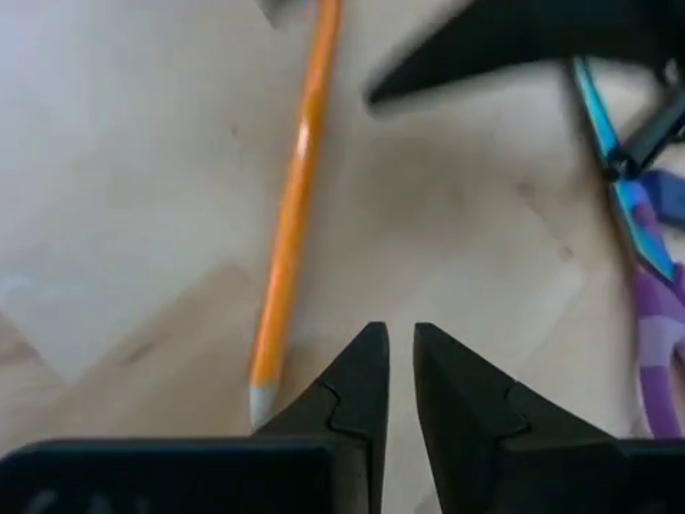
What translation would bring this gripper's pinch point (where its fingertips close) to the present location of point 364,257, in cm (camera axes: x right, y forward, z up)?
(-0.8, 3.1, 2.0)

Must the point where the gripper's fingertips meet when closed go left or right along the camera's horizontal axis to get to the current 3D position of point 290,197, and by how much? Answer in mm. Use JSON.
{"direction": "left", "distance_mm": 30}

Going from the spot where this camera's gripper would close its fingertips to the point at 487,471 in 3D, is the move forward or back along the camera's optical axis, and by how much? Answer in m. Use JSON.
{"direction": "back", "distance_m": 0.047}

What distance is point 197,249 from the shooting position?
4.94 inches

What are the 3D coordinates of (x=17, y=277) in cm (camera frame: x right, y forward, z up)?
(-7.7, 11.2, -0.5)

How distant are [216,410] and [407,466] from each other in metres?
0.055

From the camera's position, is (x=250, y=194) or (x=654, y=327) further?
(x=654, y=327)

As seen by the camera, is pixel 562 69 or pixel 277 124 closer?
pixel 277 124

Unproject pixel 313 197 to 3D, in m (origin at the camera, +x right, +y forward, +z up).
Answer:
(-0.009, 0.139, 0.018)

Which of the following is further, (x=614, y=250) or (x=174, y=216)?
(x=614, y=250)

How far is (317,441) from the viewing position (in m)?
0.035

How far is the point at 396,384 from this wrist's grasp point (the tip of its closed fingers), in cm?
3.0

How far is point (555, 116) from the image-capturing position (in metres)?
0.178

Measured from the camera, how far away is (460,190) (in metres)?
0.156

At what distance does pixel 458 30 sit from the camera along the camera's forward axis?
11.7cm

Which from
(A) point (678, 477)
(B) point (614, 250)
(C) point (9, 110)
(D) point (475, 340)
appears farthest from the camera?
(B) point (614, 250)

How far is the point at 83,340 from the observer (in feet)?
0.369

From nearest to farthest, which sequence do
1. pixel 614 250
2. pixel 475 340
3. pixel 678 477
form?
pixel 678 477
pixel 475 340
pixel 614 250

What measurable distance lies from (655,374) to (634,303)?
0.090ft

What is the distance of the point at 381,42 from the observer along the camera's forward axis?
15.9 centimetres

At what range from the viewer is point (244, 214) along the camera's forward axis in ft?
0.431

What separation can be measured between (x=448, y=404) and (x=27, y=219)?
108 millimetres

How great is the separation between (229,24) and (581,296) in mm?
149

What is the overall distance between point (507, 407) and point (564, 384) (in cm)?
10.2

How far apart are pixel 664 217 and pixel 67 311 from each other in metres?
0.206

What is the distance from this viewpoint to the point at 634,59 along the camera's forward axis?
10.1 centimetres

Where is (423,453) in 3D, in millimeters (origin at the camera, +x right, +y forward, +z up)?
(23, 131, -56)
